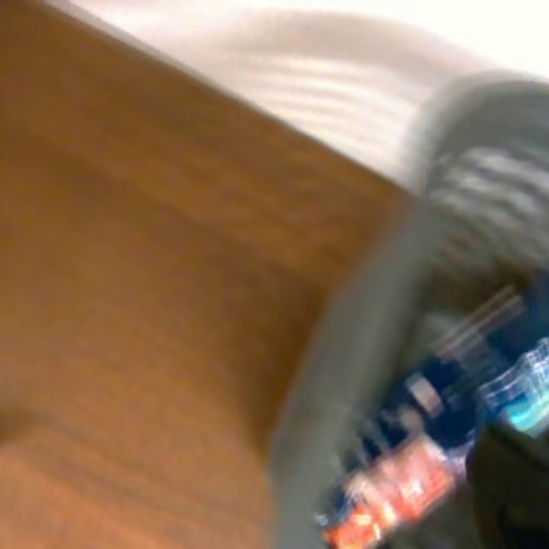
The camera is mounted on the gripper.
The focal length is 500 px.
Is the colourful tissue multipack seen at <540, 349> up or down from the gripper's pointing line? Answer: down
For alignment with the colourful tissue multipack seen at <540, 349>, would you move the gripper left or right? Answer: right
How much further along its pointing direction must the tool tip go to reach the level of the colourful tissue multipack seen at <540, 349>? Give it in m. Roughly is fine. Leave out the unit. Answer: 0.21
